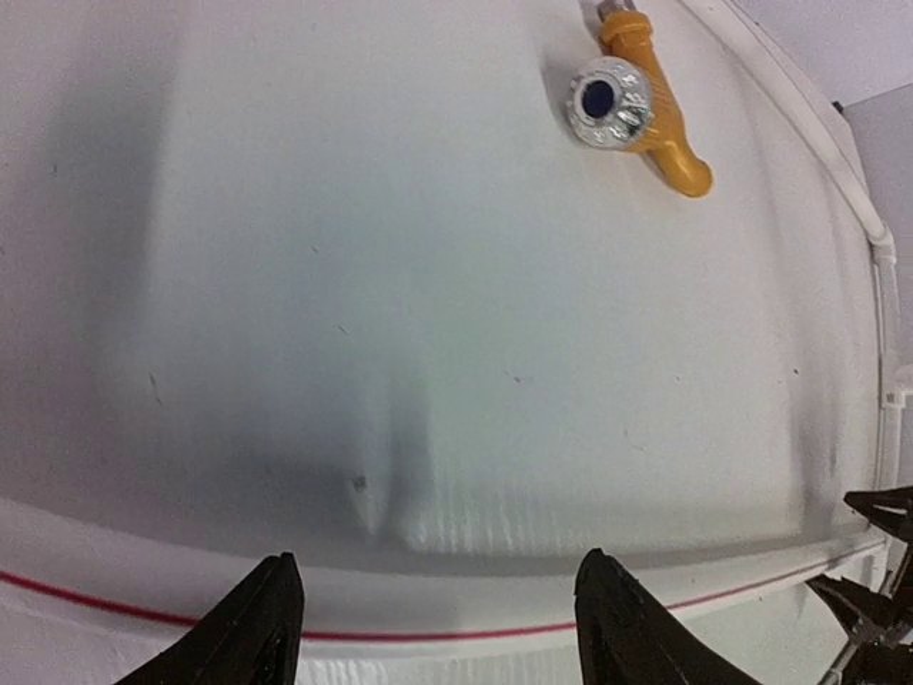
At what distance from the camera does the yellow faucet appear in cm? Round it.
19
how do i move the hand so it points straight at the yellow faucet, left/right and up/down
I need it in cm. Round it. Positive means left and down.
(-9, -14)
